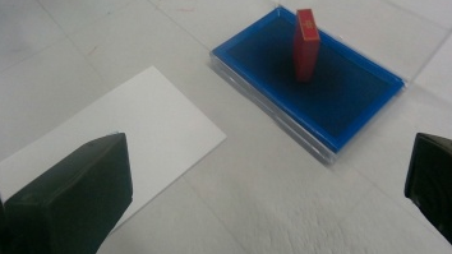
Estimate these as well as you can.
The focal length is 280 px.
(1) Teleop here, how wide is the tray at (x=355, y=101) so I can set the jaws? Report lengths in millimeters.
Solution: 86
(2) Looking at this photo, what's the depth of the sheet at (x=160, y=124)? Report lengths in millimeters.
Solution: 222
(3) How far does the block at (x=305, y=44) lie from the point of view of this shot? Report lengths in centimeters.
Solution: 18.2
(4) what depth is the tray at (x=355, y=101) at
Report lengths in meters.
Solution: 0.203
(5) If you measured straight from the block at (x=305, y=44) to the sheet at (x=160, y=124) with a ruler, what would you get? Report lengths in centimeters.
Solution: 12.6
